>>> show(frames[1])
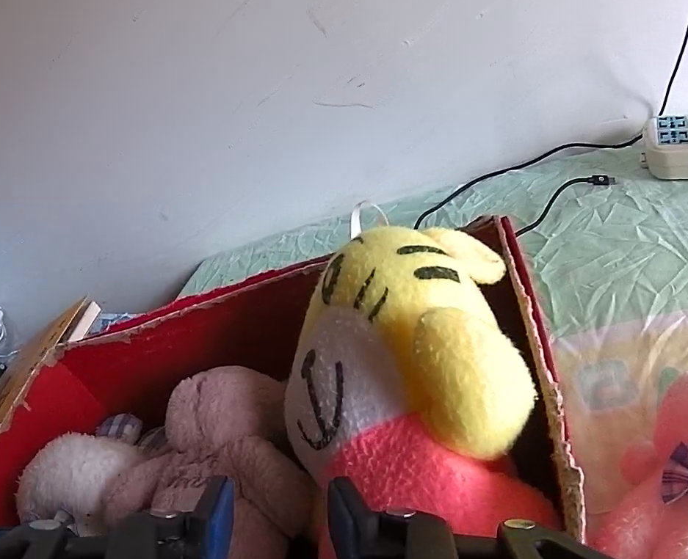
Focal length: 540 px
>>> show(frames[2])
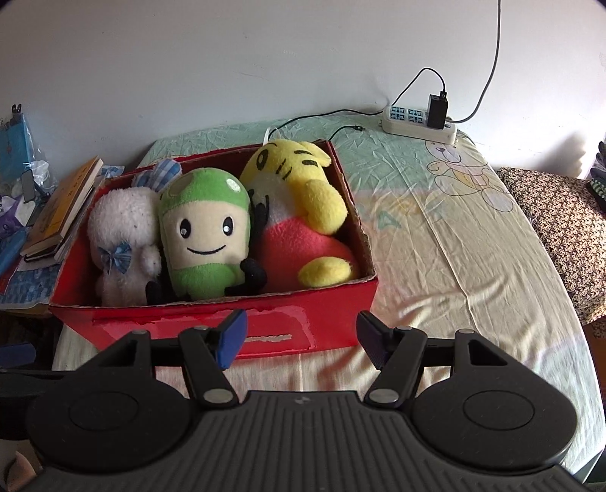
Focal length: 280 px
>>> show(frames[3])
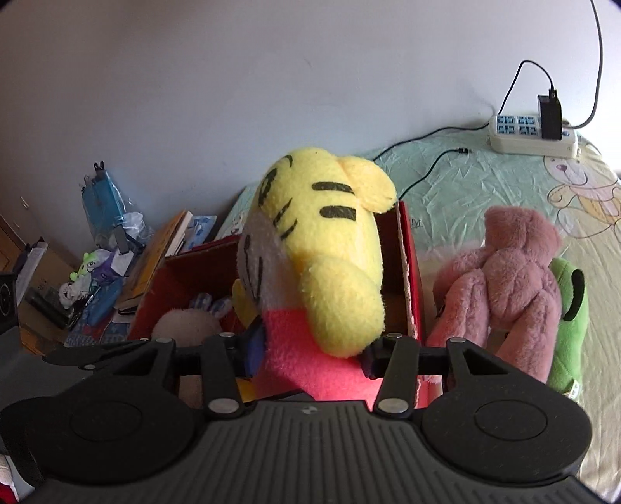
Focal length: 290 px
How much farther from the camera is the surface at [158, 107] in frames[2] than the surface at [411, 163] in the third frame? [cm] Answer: 9.2 centimetres
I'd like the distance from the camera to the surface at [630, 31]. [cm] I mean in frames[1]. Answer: about 49.6 centimetres
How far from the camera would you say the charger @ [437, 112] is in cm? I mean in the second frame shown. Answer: about 49.2 centimetres
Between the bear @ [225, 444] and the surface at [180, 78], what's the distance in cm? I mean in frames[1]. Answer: about 50.8 centimetres
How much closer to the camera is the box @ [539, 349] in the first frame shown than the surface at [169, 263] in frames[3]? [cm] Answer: 17.0 centimetres
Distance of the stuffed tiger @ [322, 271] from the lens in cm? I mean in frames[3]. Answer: about 10.2 centimetres
